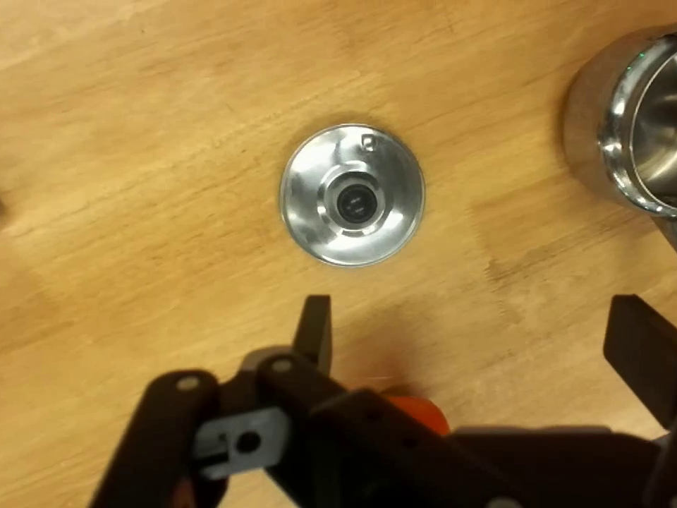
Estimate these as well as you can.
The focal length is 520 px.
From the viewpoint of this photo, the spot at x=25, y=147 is 33 cm away.
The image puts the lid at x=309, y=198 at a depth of 33 cm.
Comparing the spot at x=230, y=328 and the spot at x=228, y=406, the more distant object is the spot at x=230, y=328.
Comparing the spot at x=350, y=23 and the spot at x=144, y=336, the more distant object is the spot at x=144, y=336.
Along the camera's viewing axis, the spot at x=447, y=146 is 34 cm out.
